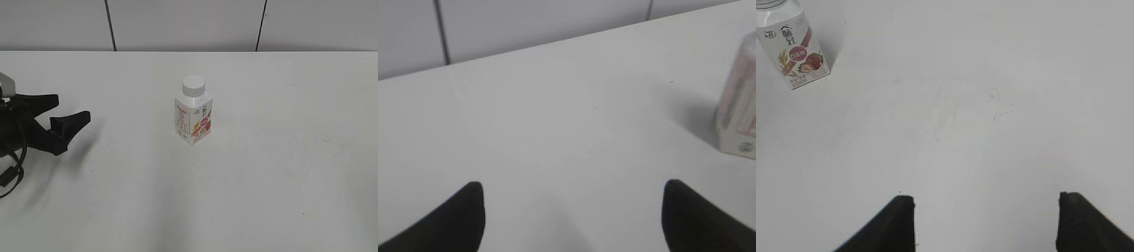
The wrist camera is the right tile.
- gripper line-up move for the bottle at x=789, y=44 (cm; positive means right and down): [-21.0, -0.6]
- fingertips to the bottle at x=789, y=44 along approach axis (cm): 31.6
